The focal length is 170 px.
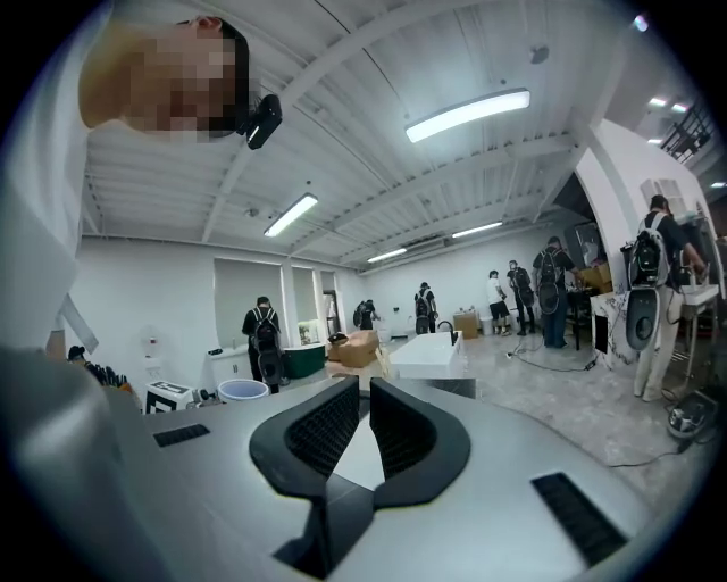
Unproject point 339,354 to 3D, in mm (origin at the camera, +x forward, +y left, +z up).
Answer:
(3669, 567, -1326)

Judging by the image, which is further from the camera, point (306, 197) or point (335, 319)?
point (335, 319)

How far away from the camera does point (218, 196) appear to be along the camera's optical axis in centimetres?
153.2

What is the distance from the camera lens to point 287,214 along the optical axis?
2035 mm

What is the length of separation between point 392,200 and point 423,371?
2.296m

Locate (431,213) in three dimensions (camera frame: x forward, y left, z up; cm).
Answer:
(319.9, -134.9, 164.8)

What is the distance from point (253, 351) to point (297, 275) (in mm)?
2441

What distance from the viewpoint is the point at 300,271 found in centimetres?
429.9

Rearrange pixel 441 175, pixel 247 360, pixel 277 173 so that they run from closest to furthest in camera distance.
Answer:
pixel 277 173, pixel 441 175, pixel 247 360

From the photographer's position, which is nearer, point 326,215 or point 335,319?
point 326,215

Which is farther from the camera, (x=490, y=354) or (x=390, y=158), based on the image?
(x=490, y=354)

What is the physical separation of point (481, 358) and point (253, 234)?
15.445 ft

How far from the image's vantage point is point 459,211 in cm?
320.3

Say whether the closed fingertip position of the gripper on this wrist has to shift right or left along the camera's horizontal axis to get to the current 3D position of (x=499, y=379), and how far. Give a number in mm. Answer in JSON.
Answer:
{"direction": "right", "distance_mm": 1702}

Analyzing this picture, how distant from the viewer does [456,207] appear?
3.026m

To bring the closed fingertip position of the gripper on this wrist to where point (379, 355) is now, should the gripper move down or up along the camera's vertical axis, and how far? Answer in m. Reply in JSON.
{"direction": "down", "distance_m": 0.236}

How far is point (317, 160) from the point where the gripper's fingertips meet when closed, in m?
2.270

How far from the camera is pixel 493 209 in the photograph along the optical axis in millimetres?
2898

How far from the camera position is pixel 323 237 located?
3209mm

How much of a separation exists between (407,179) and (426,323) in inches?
109.32

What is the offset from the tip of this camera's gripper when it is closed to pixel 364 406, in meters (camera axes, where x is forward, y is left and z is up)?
(0.547, -0.004, -0.421)

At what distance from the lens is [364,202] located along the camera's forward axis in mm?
2641

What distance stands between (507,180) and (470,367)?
3149 mm

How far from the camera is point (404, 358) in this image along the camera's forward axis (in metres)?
1.756

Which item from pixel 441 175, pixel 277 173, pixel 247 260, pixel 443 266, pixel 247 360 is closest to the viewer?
pixel 277 173

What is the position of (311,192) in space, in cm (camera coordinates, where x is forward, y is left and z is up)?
(219.2, 75.3, 144.3)

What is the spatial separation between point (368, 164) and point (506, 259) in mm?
4098
